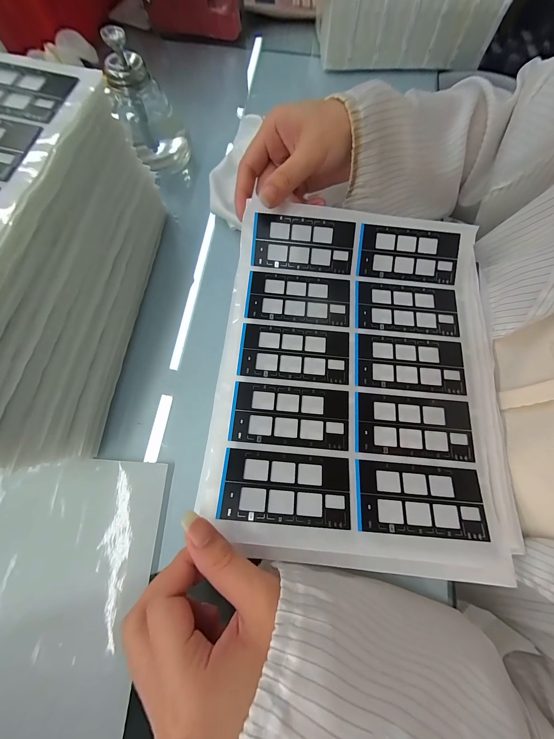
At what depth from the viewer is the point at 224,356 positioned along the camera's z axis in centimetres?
22.9

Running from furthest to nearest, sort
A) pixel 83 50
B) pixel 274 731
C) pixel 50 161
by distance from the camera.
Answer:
pixel 83 50 > pixel 50 161 > pixel 274 731

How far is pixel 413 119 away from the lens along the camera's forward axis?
221 millimetres

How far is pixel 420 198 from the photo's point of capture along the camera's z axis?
26.5cm

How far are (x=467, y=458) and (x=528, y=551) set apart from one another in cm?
7.1

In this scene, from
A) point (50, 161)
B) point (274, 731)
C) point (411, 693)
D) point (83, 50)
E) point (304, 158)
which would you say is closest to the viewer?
point (274, 731)

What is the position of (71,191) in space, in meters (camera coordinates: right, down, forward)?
(-0.142, -0.124, 0.183)

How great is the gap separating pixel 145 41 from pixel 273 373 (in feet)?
1.821

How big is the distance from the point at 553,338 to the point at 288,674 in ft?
0.863

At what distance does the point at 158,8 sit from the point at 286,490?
61.9 cm

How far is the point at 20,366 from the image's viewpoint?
0.541ft

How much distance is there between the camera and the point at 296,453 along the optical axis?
19.5cm

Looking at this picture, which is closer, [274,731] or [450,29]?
[274,731]

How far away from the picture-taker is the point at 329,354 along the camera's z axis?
0.219 metres

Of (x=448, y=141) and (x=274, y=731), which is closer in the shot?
(x=274, y=731)

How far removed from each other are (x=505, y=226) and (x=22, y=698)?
0.527m

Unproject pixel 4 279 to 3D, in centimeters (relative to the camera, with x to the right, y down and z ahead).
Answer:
(-15.8, -5.2, 15.3)

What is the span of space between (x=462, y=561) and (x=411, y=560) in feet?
0.110

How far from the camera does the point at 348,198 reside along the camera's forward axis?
0.242 meters

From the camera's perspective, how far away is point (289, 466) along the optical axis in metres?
0.191

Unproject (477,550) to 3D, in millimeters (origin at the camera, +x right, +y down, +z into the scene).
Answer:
(133, 120, 176)

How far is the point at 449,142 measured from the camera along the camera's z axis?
9.49 inches

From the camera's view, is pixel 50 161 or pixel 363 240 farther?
pixel 363 240
